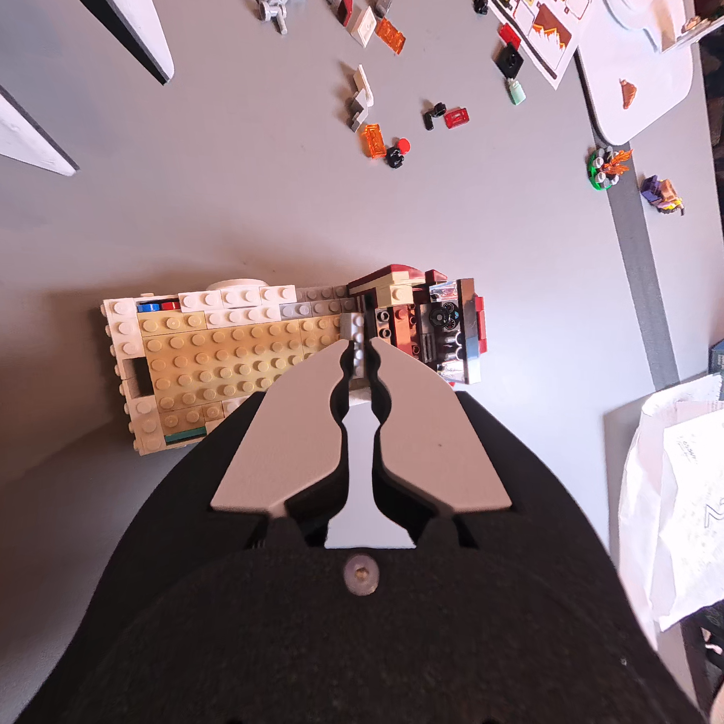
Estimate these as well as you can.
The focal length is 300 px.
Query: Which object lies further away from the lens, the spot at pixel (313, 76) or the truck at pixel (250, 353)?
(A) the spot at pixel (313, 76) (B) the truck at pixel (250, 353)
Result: A
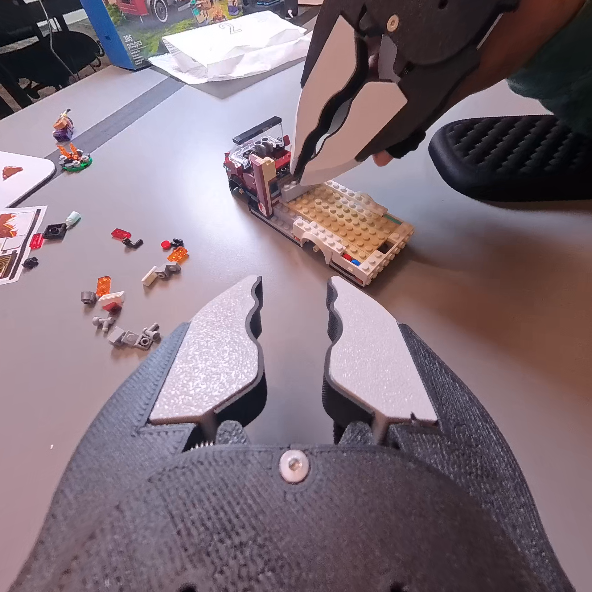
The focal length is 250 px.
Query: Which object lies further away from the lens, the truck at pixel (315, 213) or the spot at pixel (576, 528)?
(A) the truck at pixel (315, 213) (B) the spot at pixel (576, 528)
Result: A
